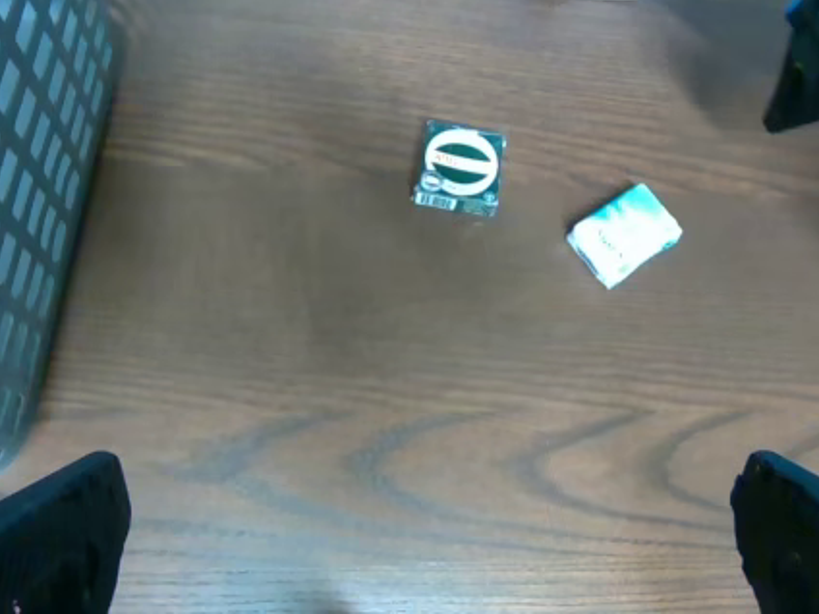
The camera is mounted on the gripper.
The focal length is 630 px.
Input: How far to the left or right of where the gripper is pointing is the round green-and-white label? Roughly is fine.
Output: 27 mm right
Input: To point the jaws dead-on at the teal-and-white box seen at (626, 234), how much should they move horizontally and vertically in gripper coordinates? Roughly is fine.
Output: 151 mm right / 114 mm down
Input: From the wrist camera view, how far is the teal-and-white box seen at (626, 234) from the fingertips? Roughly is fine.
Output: approximately 412 mm
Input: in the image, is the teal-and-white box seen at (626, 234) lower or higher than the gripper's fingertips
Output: higher
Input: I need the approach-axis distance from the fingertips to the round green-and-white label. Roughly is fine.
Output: approximately 391 mm
